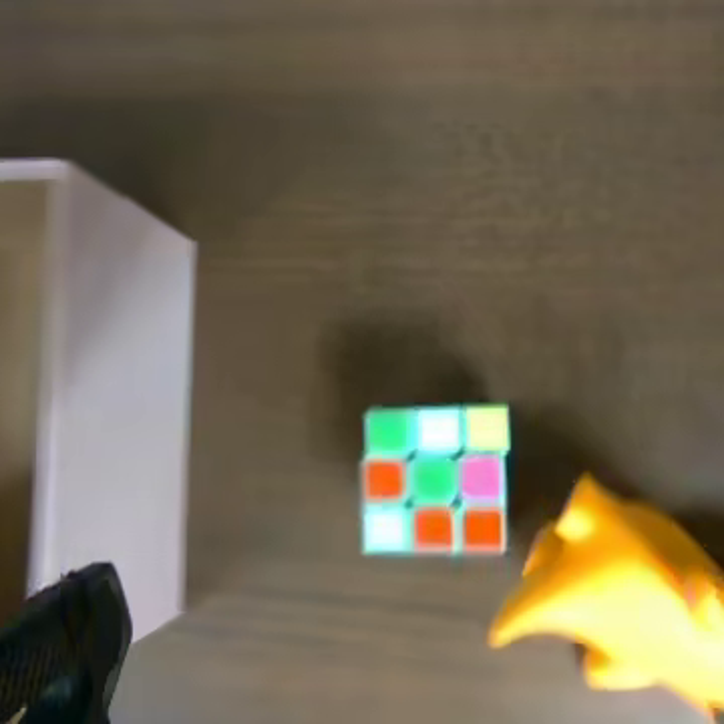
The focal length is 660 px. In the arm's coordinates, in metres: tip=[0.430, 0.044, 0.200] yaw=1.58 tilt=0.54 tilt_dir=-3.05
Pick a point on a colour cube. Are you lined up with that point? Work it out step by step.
Colour cube: at (435, 445)
Going straight down, the gripper lands at: (463, 497)
Offset right in the picture ≈ -0.011 m
Offset up in the picture ≈ 0.019 m
Picture right, in the arm's axes = (cos(yaw), sin(yaw)) = (cos(1.58), sin(1.58)) = (-0.009, 1.000)
Picture up, in the arm's axes = (-sin(yaw), cos(yaw)) = (-1.000, -0.009)
Move = offset right * picture right + offset up * picture up = -0.011 * (-0.009, 1.000) + 0.019 * (-1.000, -0.009) = (-0.019, -0.011) m
New position = tip + move = (0.430, 0.044) + (-0.019, -0.011) = (0.411, 0.033) m
Length of the move = sqrt((-0.019)^2 + (-0.011)^2) = 0.022 m
Lined up (within 0.02 m)? 0.022 >= 0.02, so no
